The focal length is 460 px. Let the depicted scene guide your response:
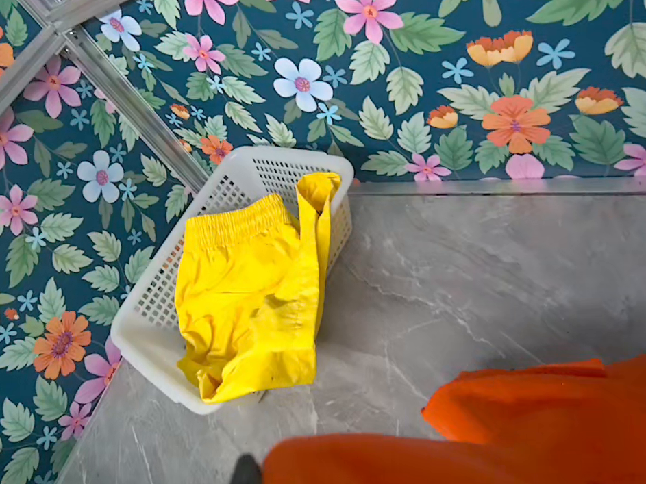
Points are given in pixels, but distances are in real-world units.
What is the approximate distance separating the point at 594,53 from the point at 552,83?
1.85 inches

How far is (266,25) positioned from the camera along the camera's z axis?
1.860 ft

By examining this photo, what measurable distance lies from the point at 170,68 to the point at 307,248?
1.238 feet

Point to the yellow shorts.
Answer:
(249,299)

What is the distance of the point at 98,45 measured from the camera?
0.70 metres

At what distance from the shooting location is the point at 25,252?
26.59 inches

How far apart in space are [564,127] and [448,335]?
25.5 cm

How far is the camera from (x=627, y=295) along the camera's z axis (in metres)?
0.49

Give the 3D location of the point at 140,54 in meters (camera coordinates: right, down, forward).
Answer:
(-0.292, -0.284, 0.688)

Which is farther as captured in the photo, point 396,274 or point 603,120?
point 396,274

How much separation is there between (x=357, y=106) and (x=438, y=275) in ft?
0.77

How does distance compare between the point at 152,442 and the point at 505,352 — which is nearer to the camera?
the point at 505,352

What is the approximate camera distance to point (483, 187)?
2.096 feet

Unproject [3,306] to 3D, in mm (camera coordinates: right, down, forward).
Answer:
(-494, 93, 654)

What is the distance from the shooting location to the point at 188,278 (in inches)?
26.88

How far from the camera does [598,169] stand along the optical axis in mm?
584

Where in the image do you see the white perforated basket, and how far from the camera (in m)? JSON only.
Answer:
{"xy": [155, 306], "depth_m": 0.685}

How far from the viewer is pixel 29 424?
0.70 metres

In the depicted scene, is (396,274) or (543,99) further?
(396,274)
